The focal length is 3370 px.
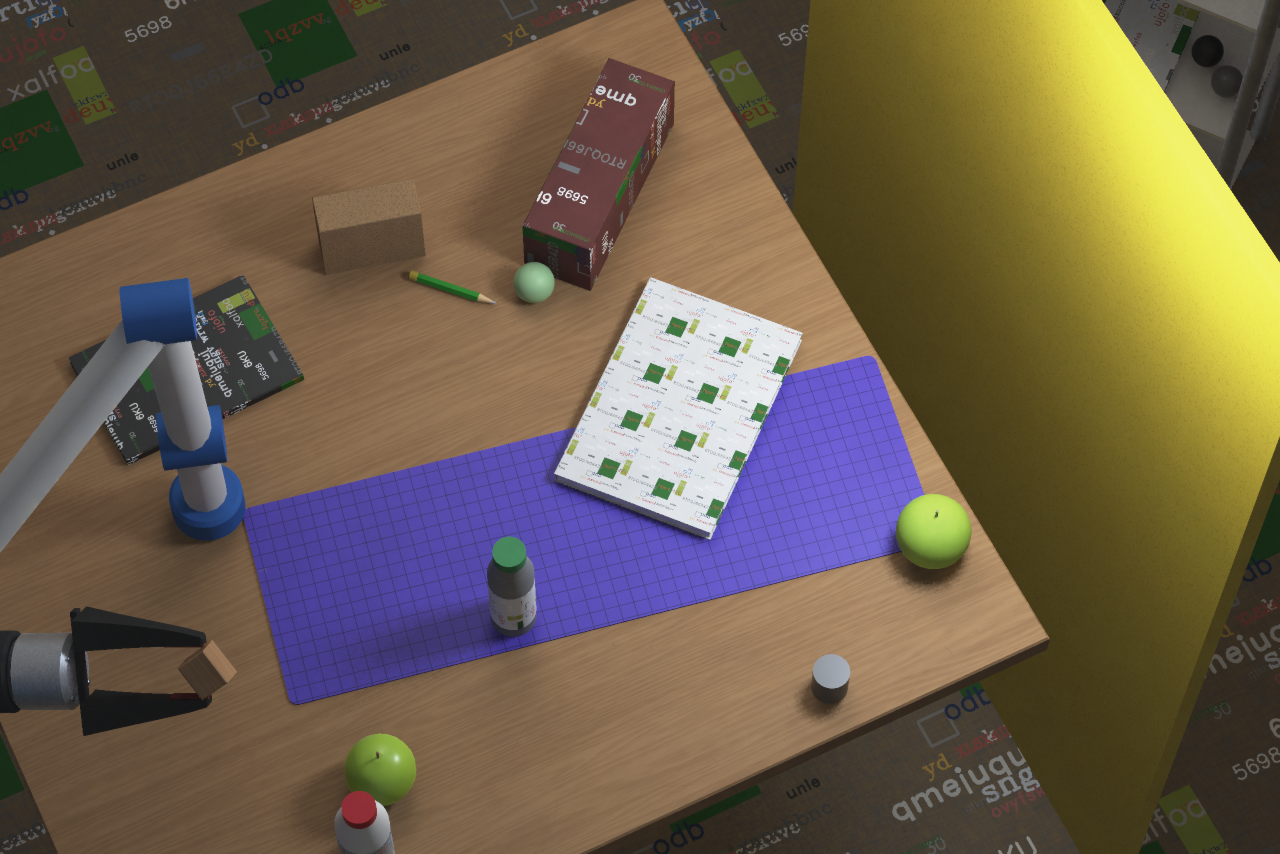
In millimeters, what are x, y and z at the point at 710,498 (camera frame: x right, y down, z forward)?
(66, 67, 3145)

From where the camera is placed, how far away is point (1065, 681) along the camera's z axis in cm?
374.9

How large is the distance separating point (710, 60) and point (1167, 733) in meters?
1.355

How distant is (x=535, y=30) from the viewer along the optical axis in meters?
4.509

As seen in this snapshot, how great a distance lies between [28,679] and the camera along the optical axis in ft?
9.130

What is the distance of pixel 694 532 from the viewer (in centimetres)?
314.4

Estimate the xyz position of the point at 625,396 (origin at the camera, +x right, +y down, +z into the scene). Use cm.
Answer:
(-1.4, -2.9, 319.6)

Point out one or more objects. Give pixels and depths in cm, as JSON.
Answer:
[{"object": "bottle", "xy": [363, 826], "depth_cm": 288.7}]

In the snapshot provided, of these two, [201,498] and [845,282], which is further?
[845,282]

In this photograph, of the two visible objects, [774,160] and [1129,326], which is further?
[774,160]

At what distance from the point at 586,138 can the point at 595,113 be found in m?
0.030

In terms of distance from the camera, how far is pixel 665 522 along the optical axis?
314.9cm

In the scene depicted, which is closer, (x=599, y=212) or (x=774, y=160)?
(x=599, y=212)

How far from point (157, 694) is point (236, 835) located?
0.801 ft

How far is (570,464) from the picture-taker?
3.162 meters

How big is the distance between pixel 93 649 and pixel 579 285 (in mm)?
702

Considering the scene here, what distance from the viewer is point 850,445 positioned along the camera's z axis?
10.464 ft

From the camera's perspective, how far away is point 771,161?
4413mm
